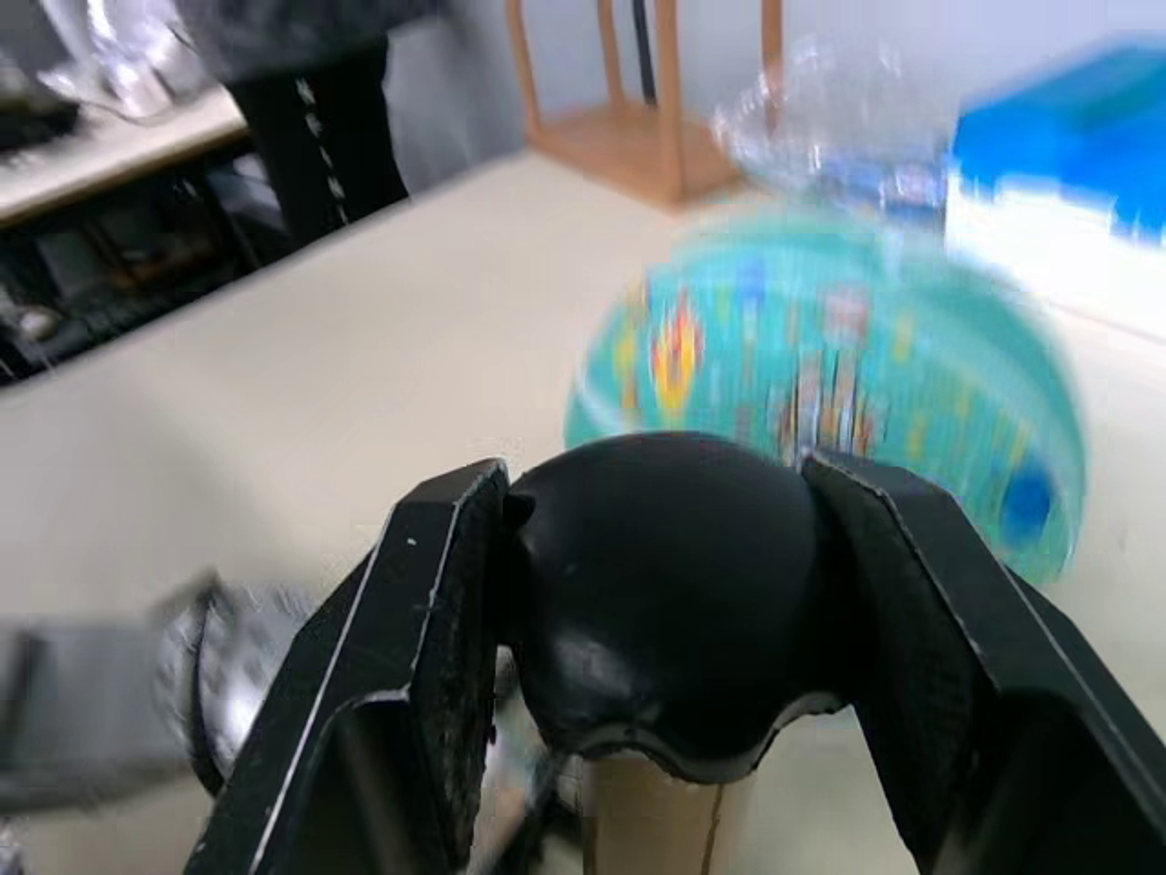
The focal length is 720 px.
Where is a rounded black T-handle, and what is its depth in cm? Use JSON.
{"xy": [675, 629], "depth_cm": 7.0}
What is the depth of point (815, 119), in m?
0.649
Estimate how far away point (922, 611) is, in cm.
6.4
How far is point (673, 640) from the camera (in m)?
0.070
